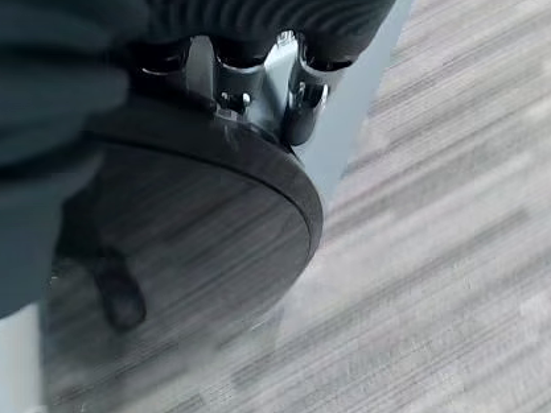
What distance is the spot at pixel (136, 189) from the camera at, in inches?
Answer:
5.5in, roughly.
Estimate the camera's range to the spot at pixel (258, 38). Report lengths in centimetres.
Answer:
Close to 9.0cm.
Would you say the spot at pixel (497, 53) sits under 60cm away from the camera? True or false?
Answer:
false
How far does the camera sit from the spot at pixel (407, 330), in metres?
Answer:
About 0.583m from the camera.
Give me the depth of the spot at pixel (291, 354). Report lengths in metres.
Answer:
Depth: 0.556m.
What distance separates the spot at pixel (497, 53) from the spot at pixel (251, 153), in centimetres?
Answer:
About 75.8cm apart.
